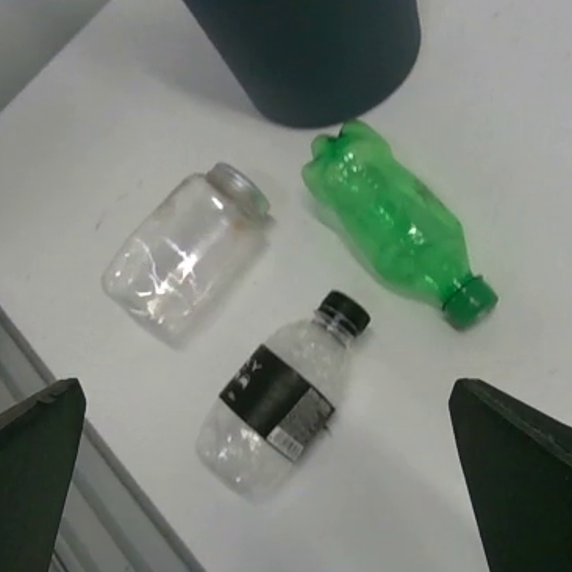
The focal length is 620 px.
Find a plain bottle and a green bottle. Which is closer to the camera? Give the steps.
Plain bottle: pixel (180, 253), depth ≈ 46.2 cm
Green bottle: pixel (394, 222), depth ≈ 39.1 cm
Compare the depths: 39.1 < 46.2
Closer to the camera: green bottle
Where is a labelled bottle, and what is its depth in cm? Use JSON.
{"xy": [274, 396], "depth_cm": 35.1}
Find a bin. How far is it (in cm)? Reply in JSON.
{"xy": [297, 11], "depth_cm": 40.0}
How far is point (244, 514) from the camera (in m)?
0.39
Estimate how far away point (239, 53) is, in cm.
45.0
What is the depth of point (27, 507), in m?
0.12
